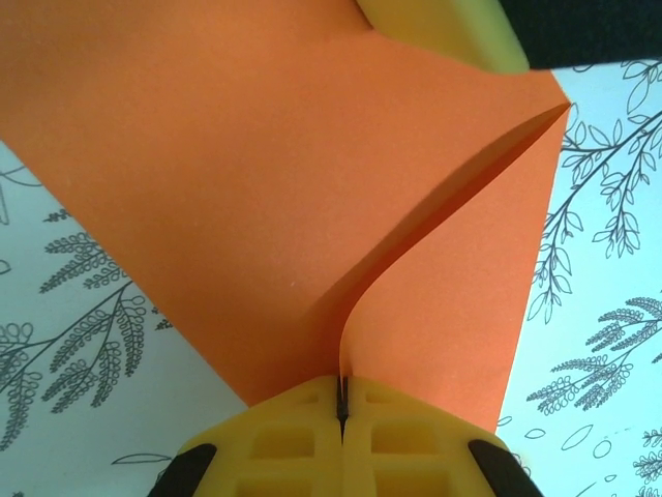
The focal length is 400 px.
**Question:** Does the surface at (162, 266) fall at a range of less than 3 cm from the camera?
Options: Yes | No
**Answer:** No

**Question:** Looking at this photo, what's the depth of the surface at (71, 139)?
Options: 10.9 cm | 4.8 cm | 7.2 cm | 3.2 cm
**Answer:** 7.2 cm

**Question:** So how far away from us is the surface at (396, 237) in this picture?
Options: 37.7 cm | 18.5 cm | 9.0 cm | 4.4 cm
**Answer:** 9.0 cm

